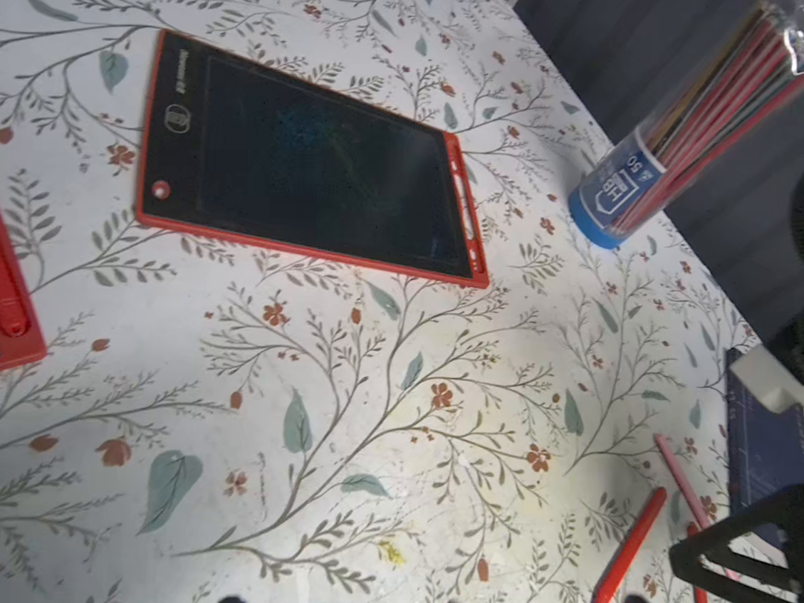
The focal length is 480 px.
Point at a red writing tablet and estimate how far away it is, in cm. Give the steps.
Pixel: (275, 163)
Endpoints: (145, 126), (469, 188)
Size in pixels = sqrt((469 - 145)^2 + (188 - 126)^2) = 330 px
Actual size ≈ 22.3 cm
Distance from the camera = focal length * actual size / size in pixels = 480 * 22.3 / 330 = 32.4 cm
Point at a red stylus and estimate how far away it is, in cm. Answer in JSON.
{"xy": [646, 519], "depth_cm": 32.6}
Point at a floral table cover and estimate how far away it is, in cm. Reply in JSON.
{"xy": [356, 448], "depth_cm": 25.0}
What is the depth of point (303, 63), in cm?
35.7
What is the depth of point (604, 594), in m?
0.28
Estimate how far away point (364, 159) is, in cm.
34.0
